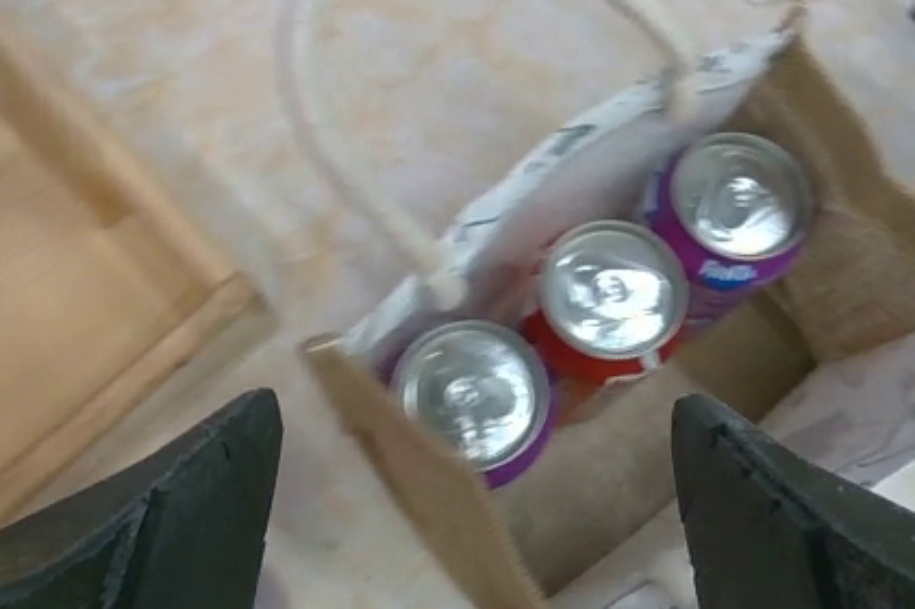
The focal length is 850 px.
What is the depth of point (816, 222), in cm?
33.9
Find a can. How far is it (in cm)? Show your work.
Position in the image: (468, 381)
Edges: (419, 337), (544, 445)
Size in pixels = sqrt((544 - 419)^2 + (445 - 337)^2) = 165 px
Actual size: about 5.9 cm
Distance = focal length * actual size / size in pixels = 850 * 5.9 / 165 = 30.4 cm
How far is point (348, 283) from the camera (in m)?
0.431
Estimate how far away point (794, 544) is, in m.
0.093
